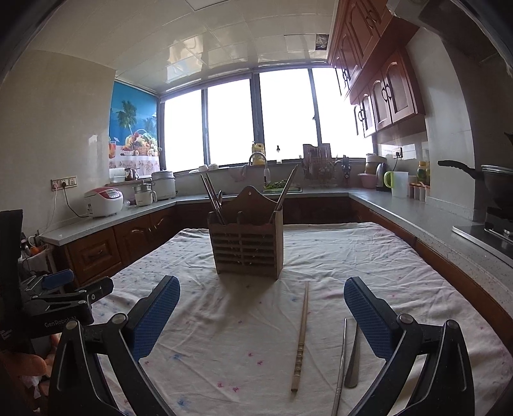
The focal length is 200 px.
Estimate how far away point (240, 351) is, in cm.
20.9
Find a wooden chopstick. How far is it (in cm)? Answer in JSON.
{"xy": [301, 336], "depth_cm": 22.6}
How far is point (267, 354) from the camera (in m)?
0.203
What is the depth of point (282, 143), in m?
2.046
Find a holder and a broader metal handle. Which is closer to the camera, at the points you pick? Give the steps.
Holder: at (247, 243), depth ≈ 39.1 cm
Broader metal handle: at (353, 362), depth ≈ 16.6 cm
Comparison: 16.6 < 39.1
Answer: broader metal handle
